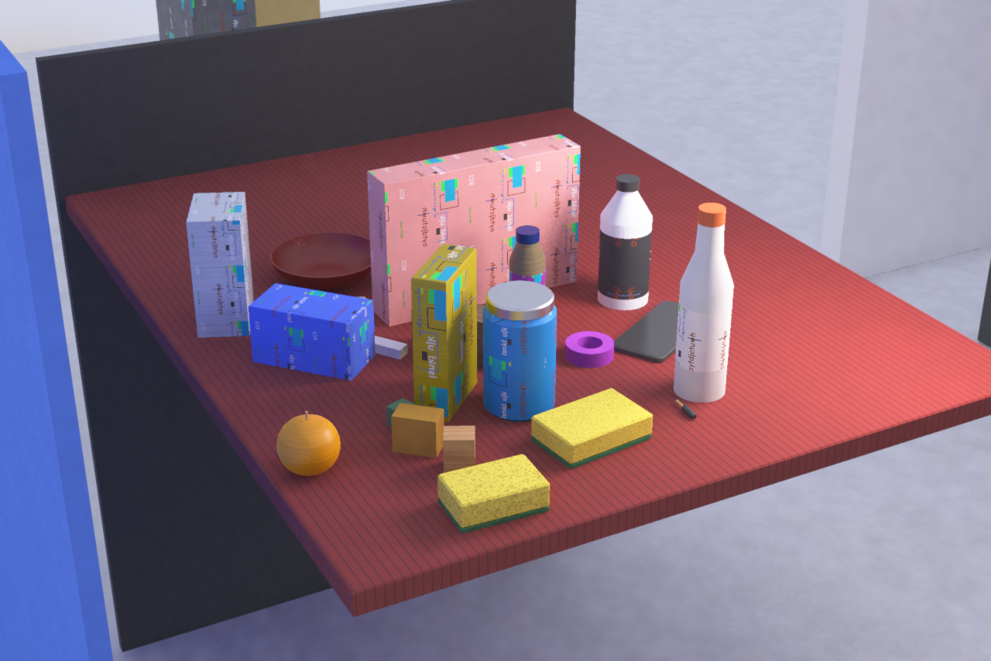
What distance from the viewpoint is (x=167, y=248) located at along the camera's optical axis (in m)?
2.136

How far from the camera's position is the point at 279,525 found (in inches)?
108.41

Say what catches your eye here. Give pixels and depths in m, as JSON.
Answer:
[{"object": "block", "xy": [458, 447], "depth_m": 1.596}, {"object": "sponge", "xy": [493, 493], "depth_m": 1.521}]

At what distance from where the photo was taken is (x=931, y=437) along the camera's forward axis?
132.22 inches

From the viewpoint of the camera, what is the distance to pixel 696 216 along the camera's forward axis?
2.240m

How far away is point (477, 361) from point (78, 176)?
2.709ft

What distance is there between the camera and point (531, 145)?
6.405 ft

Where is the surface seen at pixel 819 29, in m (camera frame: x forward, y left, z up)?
(6.199, -1.327, 1.231)

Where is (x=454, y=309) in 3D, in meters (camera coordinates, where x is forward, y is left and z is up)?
(1.670, 0.046, 0.023)

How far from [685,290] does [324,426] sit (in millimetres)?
434

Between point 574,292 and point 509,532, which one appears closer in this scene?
point 509,532

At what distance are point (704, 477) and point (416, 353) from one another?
344mm

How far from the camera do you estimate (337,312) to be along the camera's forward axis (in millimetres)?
1788

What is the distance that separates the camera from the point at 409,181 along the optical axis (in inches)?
72.75

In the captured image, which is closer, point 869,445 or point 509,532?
point 509,532

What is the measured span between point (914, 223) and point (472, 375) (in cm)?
261.7

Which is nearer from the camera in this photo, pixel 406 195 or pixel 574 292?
pixel 406 195

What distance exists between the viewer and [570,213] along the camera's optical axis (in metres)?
1.988
